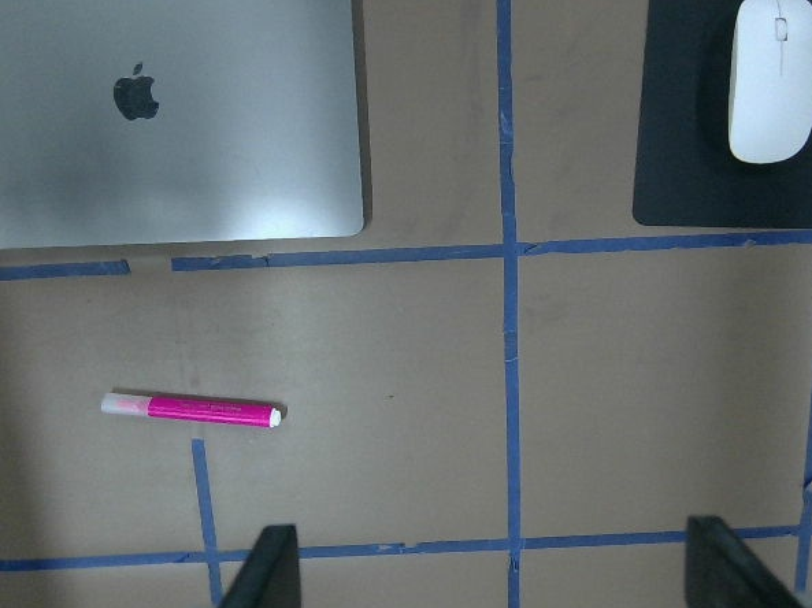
### Distance and direction, both horizontal and vertical, from the gripper's aim to the mouse located at column 777, row 34?
(A) left 21.0 centimetres; down 20.7 centimetres (B) right 21.0 centimetres; down 20.7 centimetres (C) left 21.0 centimetres; up 20.7 centimetres (D) right 21.0 centimetres; up 20.7 centimetres
D

### How far ahead, along the approach direction, is the mouse located at column 777, row 34 from the gripper fingers?
(A) 14.8 centimetres (B) 3.9 centimetres (C) 28.6 centimetres (D) 7.6 centimetres
C

